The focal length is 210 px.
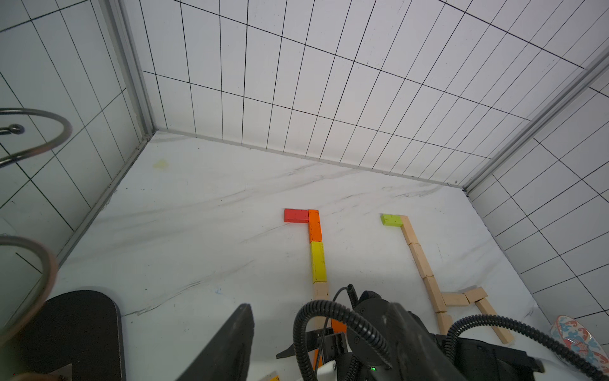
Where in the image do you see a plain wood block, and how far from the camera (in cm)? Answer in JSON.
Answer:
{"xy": [320, 290], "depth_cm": 43.5}

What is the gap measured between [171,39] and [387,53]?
50.3 cm

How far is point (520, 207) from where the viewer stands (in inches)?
28.82

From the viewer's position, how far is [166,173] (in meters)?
0.512

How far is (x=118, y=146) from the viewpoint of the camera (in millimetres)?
514

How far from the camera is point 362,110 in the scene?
0.631m

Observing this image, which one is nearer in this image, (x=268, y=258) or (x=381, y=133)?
(x=268, y=258)

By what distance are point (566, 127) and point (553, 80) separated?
0.471ft

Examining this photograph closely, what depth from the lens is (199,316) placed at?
0.362 metres

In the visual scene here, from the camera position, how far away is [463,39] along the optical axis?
1.710ft

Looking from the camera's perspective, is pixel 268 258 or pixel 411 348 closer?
pixel 411 348

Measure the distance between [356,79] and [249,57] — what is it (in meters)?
0.273

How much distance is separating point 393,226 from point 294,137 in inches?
15.44

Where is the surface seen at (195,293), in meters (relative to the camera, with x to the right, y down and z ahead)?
(-0.213, 0.170, 0.380)

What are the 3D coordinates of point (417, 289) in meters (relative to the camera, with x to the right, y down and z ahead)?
(0.249, 0.222, 0.521)

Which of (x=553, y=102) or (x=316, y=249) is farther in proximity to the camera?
(x=553, y=102)

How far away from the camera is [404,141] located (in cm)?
72.2

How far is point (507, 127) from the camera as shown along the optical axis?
71.5 cm
